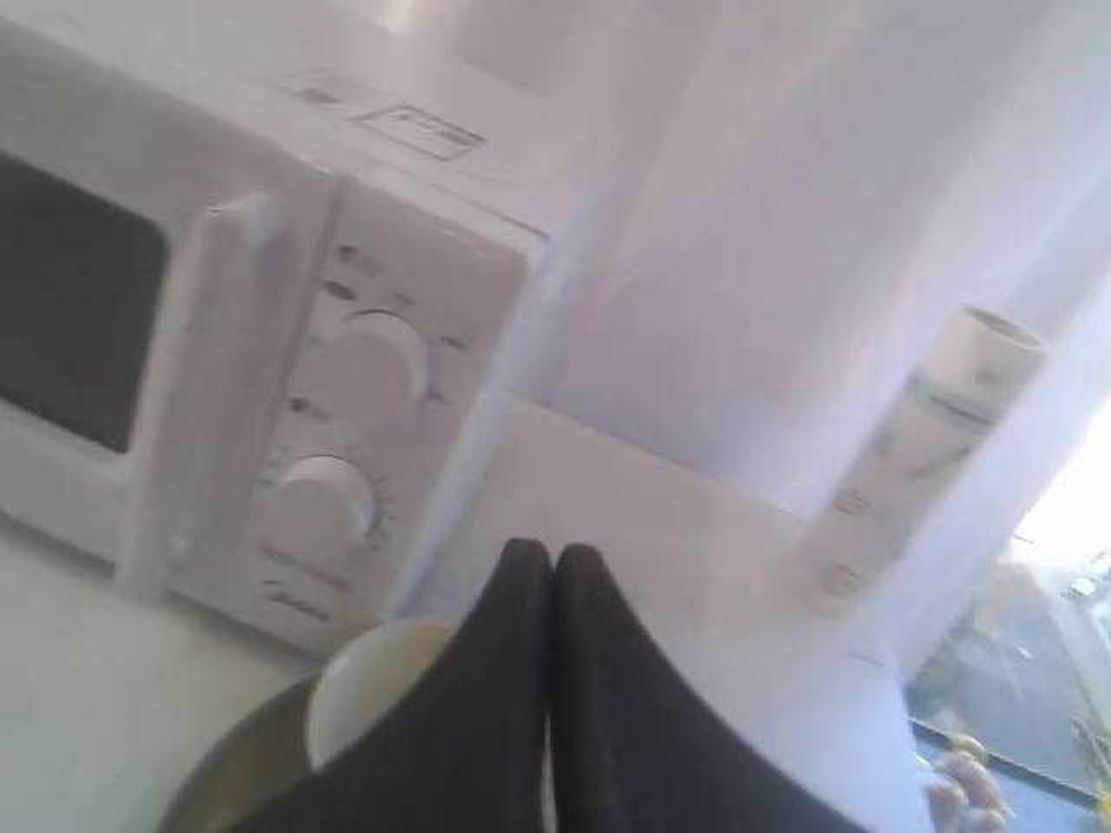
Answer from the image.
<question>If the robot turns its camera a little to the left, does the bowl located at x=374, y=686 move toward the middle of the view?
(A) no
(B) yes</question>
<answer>(B)</answer>
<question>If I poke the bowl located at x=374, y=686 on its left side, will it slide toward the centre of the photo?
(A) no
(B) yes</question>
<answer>(B)</answer>
